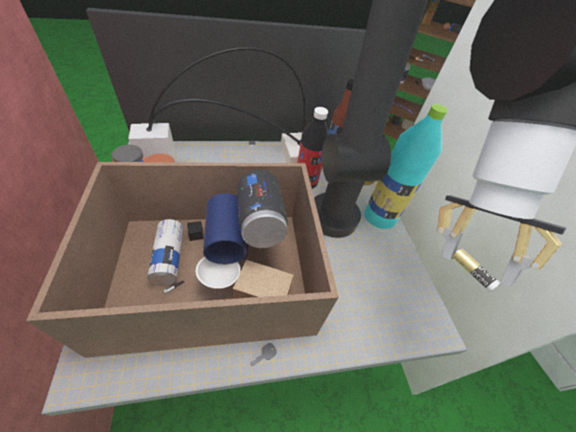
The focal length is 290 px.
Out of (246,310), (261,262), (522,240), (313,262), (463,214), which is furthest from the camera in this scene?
(261,262)

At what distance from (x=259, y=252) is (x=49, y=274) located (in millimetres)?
367

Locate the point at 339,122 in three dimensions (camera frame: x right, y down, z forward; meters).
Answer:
(0.145, -0.261, 0.807)

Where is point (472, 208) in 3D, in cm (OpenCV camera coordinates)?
(20.0, -0.8, 31.2)

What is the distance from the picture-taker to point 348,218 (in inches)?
27.67

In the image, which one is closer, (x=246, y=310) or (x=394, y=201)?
(x=246, y=310)

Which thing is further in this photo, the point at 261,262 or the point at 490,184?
the point at 261,262

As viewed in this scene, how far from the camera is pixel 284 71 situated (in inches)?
32.08

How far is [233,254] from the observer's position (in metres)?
0.558

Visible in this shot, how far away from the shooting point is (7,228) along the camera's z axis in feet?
1.730

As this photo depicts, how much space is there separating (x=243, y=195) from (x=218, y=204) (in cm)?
6.8

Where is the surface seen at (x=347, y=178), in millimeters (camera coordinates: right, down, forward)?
(118, -74, 569)

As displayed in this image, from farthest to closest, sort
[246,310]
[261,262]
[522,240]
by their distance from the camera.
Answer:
[261,262] > [246,310] > [522,240]

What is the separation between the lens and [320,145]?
69.1 cm

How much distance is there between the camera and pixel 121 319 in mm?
384

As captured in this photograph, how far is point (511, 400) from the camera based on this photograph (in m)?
1.076

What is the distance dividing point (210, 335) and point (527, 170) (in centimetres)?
46.8

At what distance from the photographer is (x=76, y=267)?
44.7cm

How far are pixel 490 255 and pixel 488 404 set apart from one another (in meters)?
0.737

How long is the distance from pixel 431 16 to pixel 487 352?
6.058 feet

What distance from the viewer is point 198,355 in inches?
19.77

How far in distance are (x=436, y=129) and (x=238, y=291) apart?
47.7 cm
